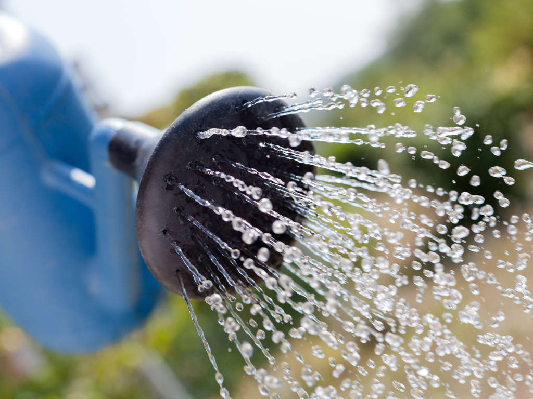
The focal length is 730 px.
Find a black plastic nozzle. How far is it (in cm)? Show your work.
Location: (183, 171)
Endpoints: (150, 268), (262, 90)
Size in the image = sqrt((262 - 150)^2 + (268 - 90)^2) = 210 px
Real size: about 8.5 cm
Distance = focal length * real size / size in the image = 730 * 8.5 / 210 = 29.5 cm
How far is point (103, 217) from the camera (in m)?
0.347
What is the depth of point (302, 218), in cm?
30.8
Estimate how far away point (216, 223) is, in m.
0.298
